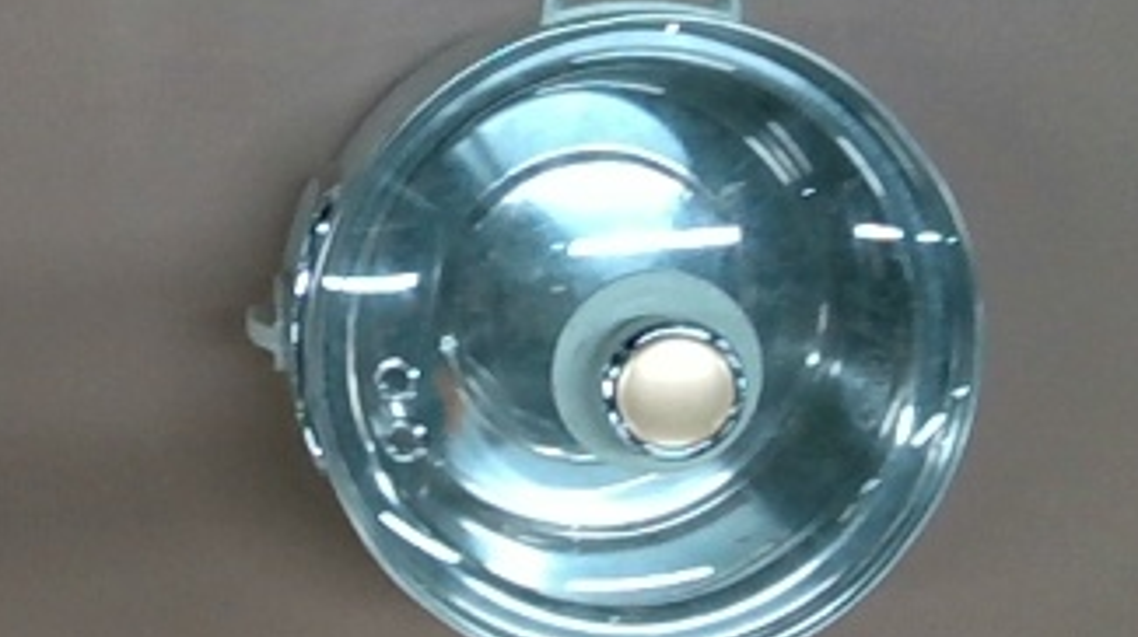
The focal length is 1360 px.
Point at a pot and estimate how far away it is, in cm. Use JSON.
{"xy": [646, 390], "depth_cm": 43.5}
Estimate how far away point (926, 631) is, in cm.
63.0
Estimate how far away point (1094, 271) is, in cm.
61.4
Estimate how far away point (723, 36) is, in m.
0.479
